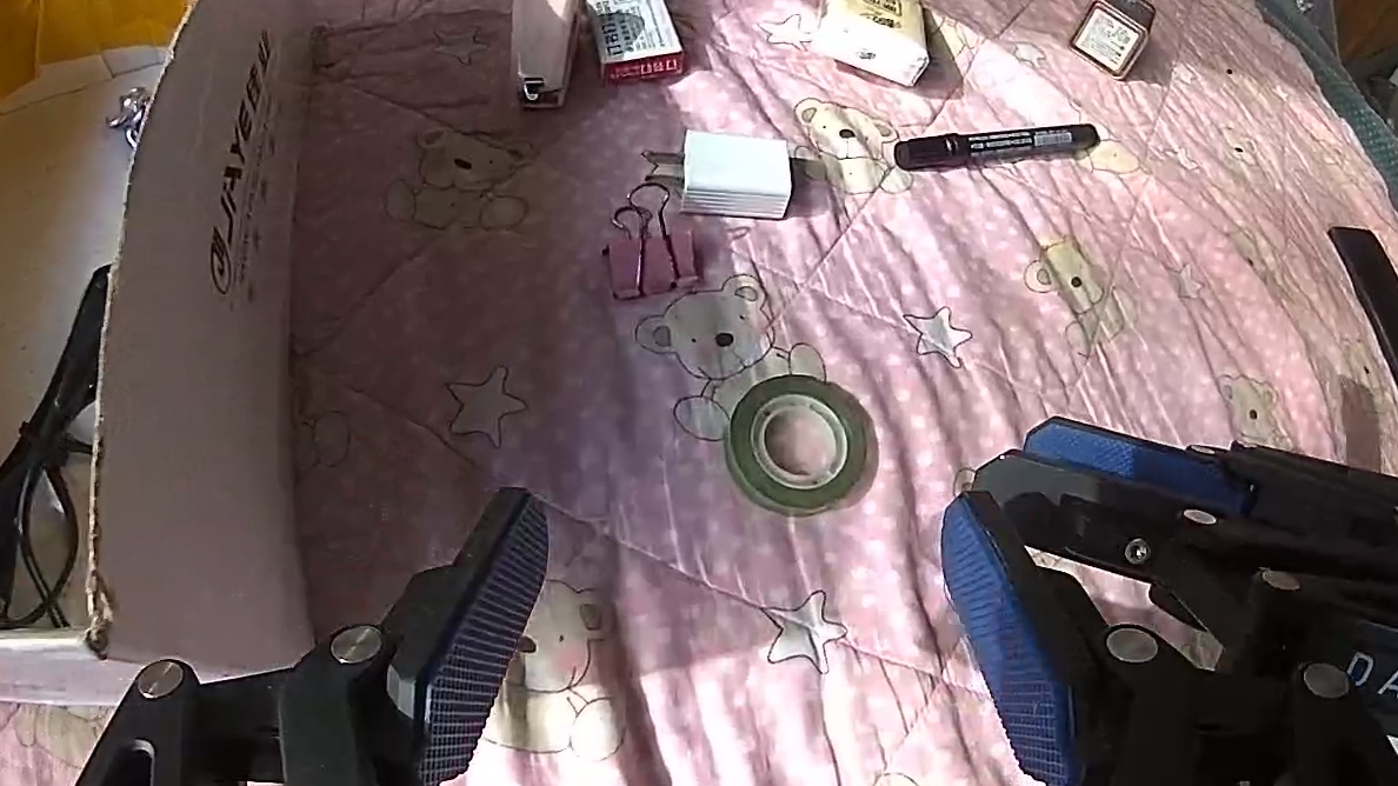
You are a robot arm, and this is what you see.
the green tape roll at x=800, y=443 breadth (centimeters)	5.4
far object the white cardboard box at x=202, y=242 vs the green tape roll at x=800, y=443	green tape roll
